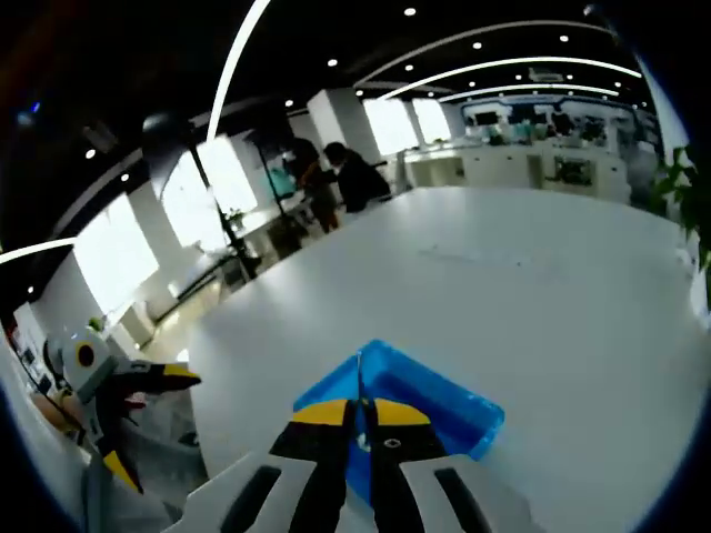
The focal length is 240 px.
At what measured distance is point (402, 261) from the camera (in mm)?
515

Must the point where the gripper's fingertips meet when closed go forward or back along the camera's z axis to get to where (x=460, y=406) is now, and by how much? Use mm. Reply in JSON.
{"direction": "forward", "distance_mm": 57}

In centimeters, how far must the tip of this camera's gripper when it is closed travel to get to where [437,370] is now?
16.9

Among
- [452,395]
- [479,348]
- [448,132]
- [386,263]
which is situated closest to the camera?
[452,395]

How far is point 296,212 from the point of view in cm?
206.5

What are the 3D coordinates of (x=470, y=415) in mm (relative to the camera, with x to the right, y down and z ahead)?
(103, 121, 174)

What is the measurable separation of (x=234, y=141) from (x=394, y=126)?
3.153 metres

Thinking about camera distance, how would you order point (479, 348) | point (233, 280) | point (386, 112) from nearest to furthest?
point (479, 348), point (233, 280), point (386, 112)

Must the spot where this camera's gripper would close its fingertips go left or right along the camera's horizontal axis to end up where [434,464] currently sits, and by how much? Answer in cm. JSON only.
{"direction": "right", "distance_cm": 1.8}

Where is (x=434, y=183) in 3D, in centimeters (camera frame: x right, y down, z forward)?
(110.1, -143.9, 304.7)

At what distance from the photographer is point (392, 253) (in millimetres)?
564

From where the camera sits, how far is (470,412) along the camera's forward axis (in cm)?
17.2

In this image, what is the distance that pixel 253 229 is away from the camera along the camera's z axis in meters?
1.946

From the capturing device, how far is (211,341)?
19.29 inches

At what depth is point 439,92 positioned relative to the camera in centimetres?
408.0

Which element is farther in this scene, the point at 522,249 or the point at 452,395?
the point at 522,249

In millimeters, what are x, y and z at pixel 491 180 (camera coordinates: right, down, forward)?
(1444, -1121, 2081)

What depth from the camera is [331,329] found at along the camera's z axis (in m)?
0.395

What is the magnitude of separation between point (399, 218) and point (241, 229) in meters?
2.122

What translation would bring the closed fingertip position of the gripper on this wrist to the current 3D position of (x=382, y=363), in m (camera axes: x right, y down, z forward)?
(0.025, 0.034, 0.144)

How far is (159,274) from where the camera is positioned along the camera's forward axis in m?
2.875

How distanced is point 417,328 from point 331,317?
0.163 meters

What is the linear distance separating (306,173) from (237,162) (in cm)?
211.4

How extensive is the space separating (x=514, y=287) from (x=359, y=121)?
4.046 meters

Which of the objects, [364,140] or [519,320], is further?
[364,140]

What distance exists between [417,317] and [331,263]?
0.340 m

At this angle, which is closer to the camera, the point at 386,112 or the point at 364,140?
the point at 364,140
